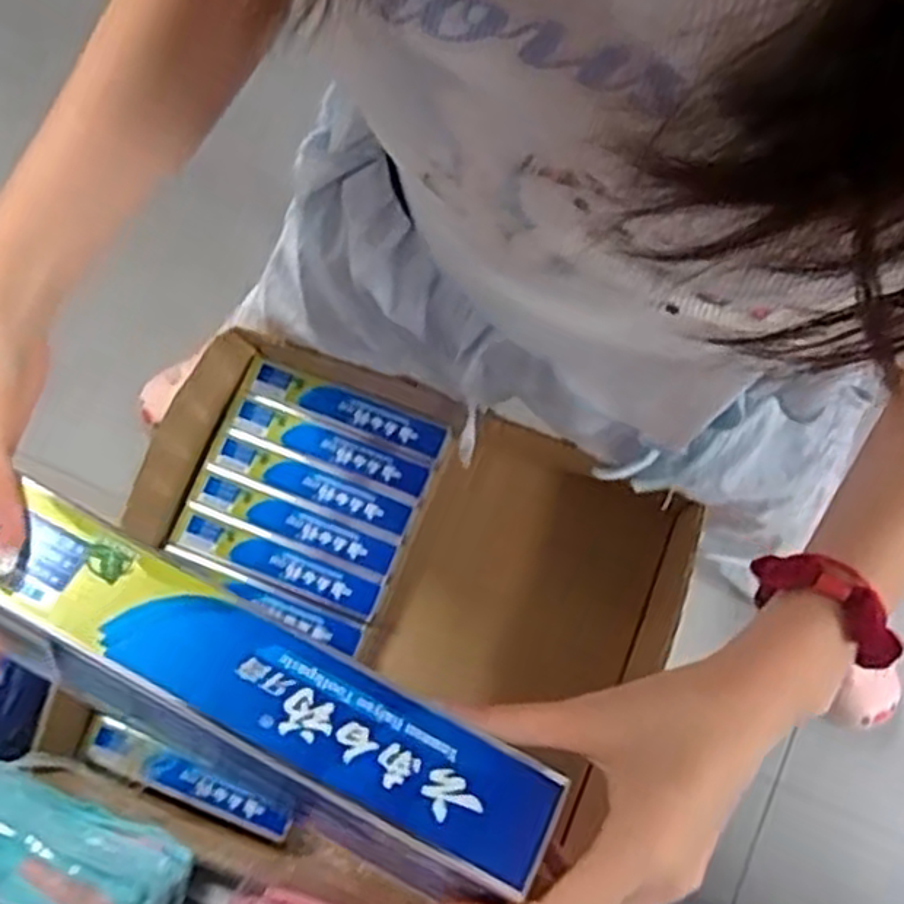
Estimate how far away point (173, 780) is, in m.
0.730
